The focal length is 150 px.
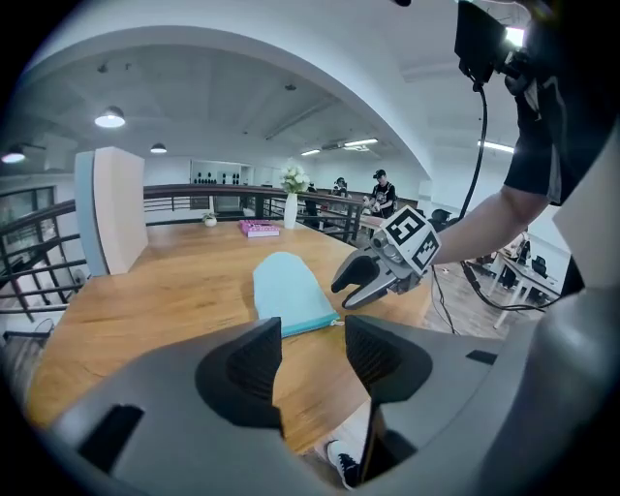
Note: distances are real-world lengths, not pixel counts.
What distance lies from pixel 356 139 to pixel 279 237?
15.789ft

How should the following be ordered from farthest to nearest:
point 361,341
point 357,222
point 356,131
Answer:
point 356,131 → point 357,222 → point 361,341

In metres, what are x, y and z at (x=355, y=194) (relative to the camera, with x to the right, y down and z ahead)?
(1.639, -1.925, 5.137)

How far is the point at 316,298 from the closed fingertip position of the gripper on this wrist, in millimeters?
173

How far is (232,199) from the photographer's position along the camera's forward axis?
5357 mm

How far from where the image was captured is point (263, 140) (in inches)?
190.61

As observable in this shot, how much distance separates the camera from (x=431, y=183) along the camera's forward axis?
130.21 inches

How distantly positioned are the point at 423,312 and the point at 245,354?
1.324 feet

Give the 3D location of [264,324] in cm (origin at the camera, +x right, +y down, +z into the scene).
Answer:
(-2.8, 4.8, 8.1)

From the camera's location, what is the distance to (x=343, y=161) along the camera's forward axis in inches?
200.96

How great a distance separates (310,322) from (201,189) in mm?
980

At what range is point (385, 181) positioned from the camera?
2234 millimetres

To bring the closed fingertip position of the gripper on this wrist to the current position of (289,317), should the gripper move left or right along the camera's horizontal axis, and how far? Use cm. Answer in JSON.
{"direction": "left", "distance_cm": 4.4}

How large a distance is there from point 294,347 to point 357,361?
6.07 inches

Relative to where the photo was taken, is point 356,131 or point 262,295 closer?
point 262,295

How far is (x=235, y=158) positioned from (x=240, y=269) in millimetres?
6020

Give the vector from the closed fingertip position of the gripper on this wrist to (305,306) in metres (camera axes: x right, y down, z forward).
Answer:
(-0.018, 0.057, 0.144)

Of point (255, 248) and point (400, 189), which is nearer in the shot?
point (255, 248)

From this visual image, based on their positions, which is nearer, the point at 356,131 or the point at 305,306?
the point at 305,306

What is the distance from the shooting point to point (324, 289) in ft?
1.152

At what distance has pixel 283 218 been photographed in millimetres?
1197

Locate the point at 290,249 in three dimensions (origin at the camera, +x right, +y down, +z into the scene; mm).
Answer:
(-81, 14, 563)

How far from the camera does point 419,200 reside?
370.8 cm

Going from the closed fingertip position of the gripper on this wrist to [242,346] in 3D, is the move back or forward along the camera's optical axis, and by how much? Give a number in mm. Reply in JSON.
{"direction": "back", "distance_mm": 55}

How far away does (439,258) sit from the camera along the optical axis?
233mm

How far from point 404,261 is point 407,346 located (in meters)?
0.191

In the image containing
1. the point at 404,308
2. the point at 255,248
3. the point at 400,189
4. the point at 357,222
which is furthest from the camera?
the point at 400,189
